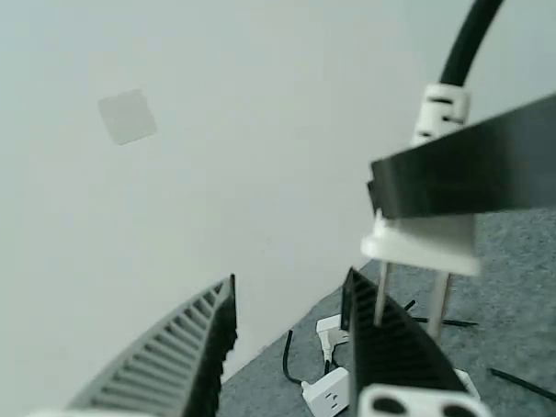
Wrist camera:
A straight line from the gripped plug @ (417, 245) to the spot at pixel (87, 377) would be forty-eight centimetres long.
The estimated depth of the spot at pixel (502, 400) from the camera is thirty-four centimetres.
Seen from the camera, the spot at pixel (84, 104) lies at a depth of forty-nine centimetres.
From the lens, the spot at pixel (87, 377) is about forty-seven centimetres away.
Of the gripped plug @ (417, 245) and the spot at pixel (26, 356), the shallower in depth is the gripped plug @ (417, 245).
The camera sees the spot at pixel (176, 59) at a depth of fifty-five centimetres.
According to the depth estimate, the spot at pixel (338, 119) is sixty-seven centimetres from the camera.
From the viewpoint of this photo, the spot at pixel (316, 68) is sixty-six centimetres away.
